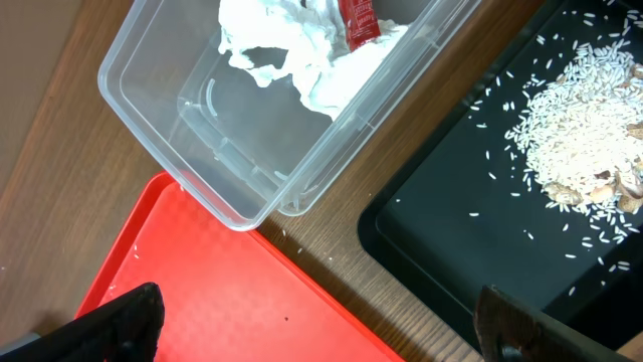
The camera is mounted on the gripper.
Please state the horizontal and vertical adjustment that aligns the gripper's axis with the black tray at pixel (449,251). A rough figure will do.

The alignment correction needed for the black tray at pixel (449,251) in gripper coordinates is 112 mm to the right and 101 mm down.

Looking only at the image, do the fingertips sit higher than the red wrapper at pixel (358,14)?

No.

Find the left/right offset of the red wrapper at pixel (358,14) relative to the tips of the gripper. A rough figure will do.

About 30 mm to the right, I think.

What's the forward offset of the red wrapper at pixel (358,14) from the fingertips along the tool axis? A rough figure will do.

214 mm ahead.

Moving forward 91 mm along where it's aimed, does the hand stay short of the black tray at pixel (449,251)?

yes

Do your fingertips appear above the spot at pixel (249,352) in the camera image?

Yes.

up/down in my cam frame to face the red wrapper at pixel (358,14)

Head up to aim at the red wrapper at pixel (358,14).

